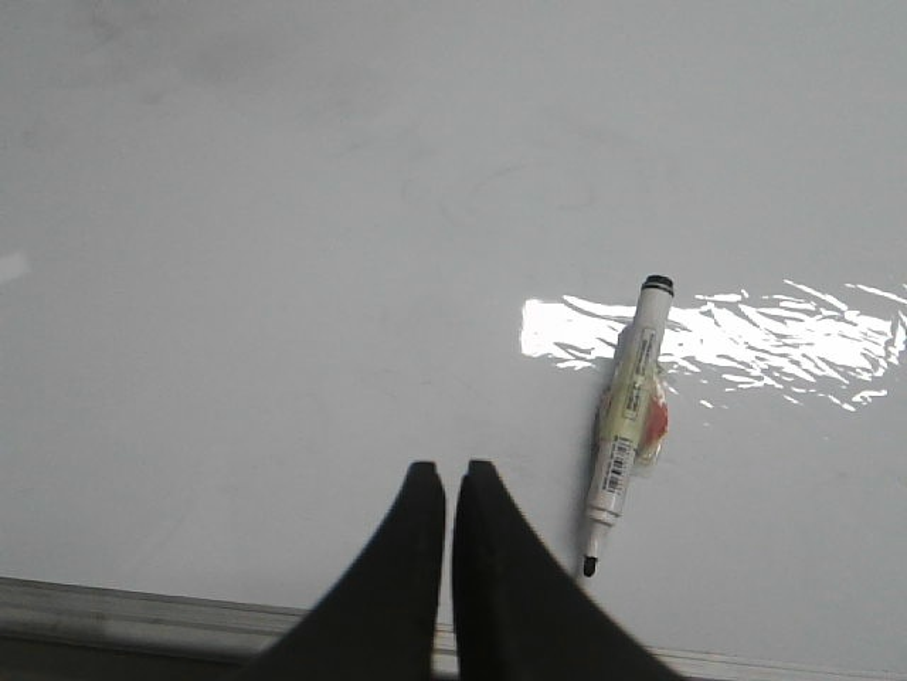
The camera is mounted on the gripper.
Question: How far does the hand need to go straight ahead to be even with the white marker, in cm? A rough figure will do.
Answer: 17 centimeters

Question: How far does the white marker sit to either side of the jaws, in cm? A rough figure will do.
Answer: right: 8 centimeters

